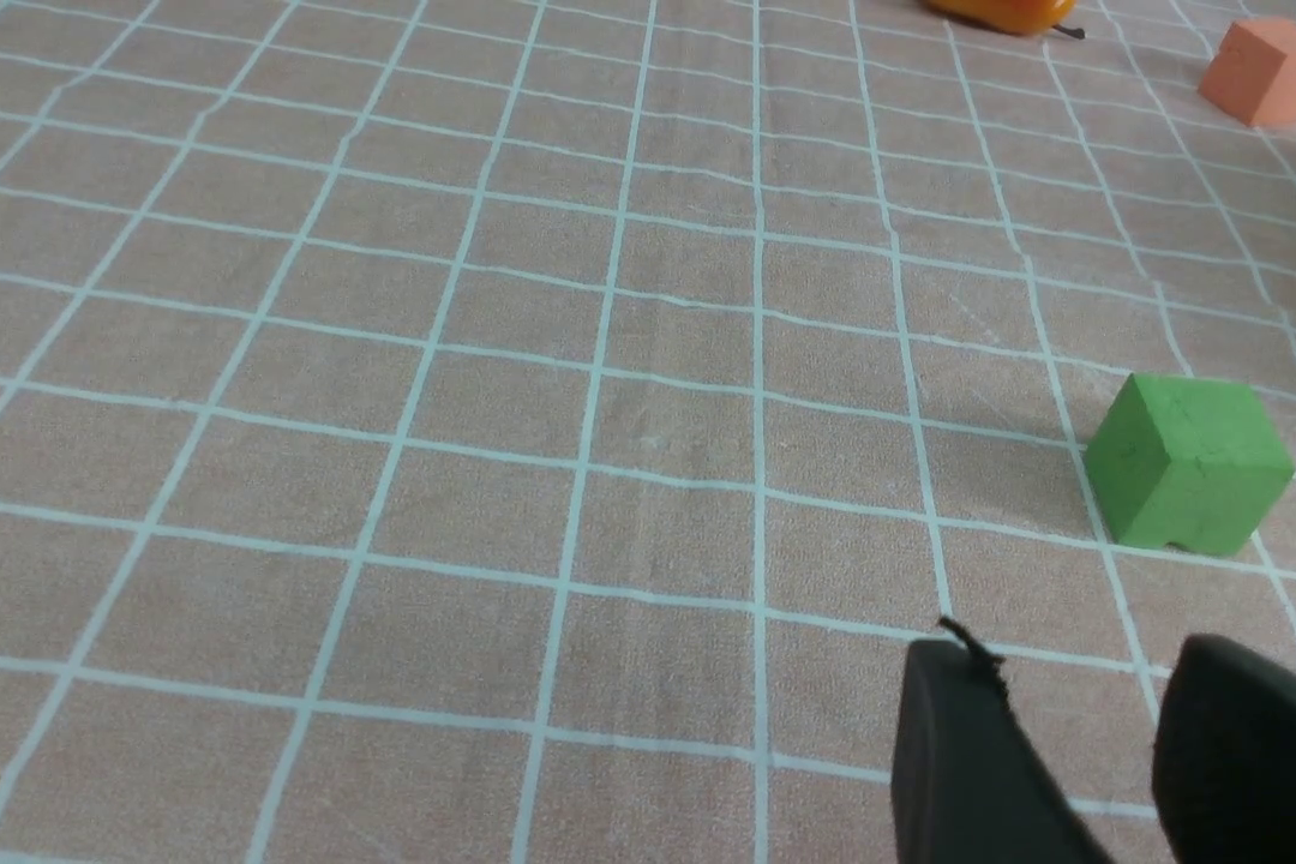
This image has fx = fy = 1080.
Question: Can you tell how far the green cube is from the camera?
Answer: 0.29m

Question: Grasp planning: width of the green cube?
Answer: 0.06m

